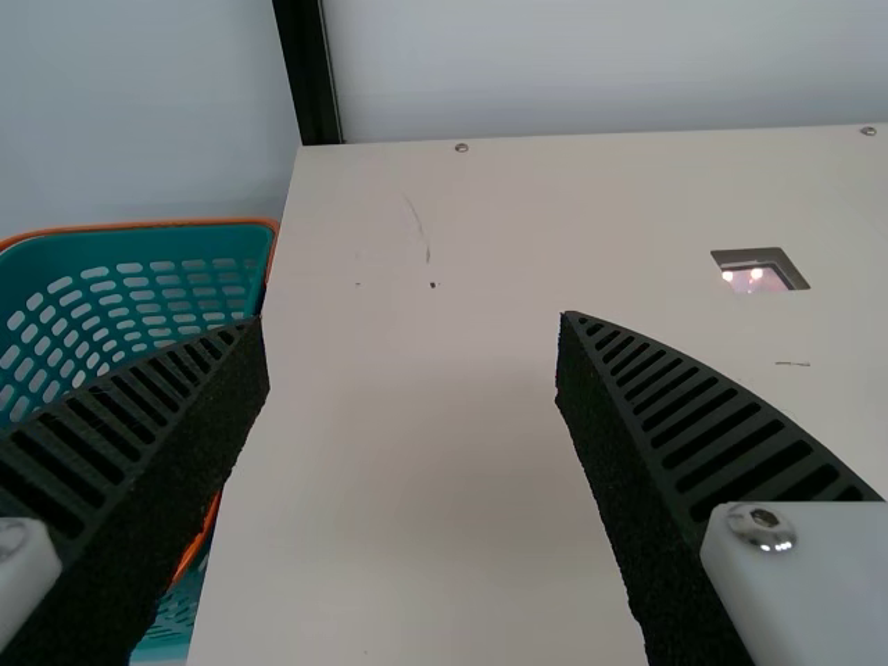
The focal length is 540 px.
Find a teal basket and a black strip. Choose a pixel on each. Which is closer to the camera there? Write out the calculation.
Teal basket: pixel (93, 301), depth ≈ 57.5 cm
Black strip: pixel (300, 28), depth ≈ 48.7 cm
Compare the depths: 48.7 < 57.5
Answer: black strip
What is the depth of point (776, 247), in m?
0.45
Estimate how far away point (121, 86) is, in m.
0.55
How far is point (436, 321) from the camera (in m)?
0.40
